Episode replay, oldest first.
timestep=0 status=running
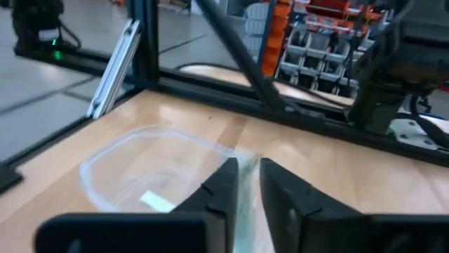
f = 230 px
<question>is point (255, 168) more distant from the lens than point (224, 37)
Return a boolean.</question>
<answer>false</answer>
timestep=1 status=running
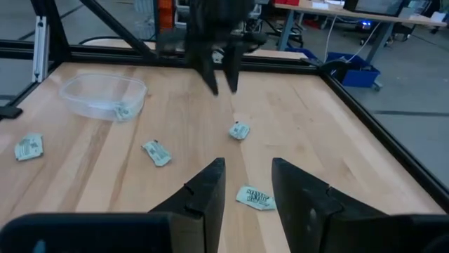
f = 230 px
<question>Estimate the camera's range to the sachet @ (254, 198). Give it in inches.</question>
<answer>I'd say 12.8 inches.</answer>
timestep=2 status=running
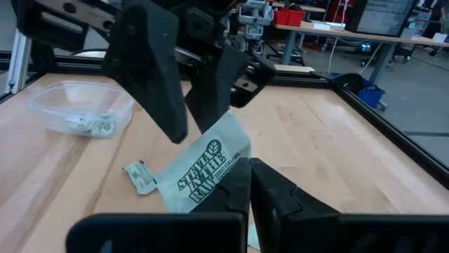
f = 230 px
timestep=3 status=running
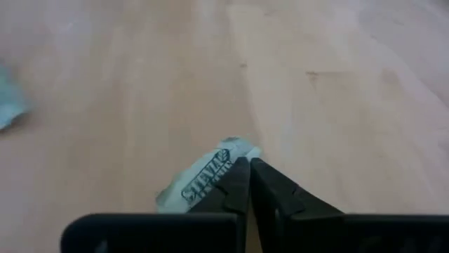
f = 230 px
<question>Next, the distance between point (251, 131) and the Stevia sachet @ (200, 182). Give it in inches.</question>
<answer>1.7 inches or so.</answer>
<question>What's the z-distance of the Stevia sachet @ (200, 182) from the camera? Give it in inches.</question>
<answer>Estimated at 3.9 inches.</answer>
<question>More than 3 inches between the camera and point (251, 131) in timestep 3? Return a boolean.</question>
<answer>true</answer>
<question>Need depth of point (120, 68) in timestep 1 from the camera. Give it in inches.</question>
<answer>Estimated at 23.2 inches.</answer>
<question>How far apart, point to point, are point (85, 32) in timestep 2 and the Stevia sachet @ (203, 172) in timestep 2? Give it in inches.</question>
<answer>Close to 4.7 inches.</answer>
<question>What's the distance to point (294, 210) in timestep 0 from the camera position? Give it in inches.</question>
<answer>Approximately 2.5 inches.</answer>
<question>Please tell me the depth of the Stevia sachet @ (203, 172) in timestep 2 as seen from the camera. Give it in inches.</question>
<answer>Looks like 4.5 inches.</answer>
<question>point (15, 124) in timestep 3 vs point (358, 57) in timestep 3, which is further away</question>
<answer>Point (358, 57) in timestep 3 is further away.</answer>
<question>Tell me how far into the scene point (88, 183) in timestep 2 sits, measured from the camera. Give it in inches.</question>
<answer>The depth is 10.8 inches.</answer>
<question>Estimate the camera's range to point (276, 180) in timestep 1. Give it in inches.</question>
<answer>Around 3.8 inches.</answer>
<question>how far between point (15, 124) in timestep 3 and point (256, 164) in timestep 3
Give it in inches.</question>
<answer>Just about 4.8 inches.</answer>
